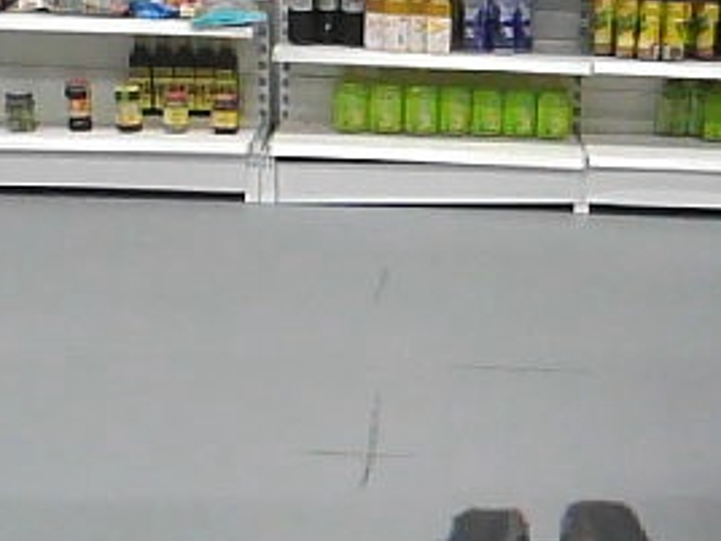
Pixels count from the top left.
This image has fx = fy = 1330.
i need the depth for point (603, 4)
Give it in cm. about 373.7cm
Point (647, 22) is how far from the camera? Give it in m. about 3.725m
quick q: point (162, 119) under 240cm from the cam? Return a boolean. false
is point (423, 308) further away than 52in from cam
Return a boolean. true
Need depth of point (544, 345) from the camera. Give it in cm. about 281.3cm
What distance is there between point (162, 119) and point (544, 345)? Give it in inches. about 60.8in
